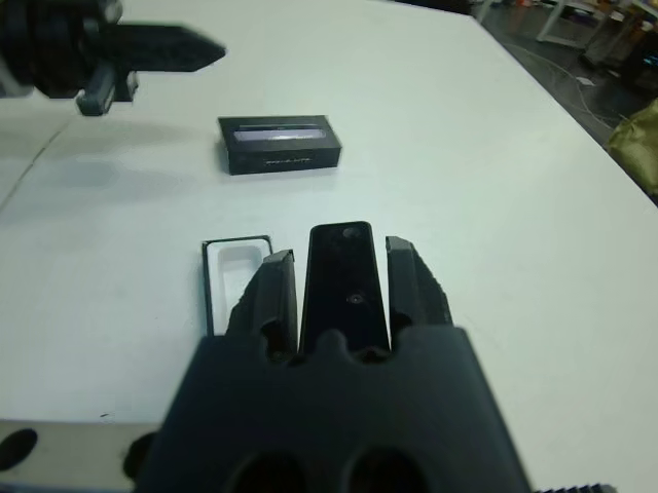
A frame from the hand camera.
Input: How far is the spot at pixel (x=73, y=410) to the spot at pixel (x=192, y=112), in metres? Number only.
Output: 0.295
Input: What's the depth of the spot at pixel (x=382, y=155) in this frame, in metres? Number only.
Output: 0.355
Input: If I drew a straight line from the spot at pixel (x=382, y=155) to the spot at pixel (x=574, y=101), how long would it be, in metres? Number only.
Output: 2.791
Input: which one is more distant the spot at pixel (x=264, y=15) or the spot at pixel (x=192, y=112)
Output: spot at pixel (x=264, y=15)
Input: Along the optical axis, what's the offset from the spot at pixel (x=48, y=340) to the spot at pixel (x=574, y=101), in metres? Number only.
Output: 2.075
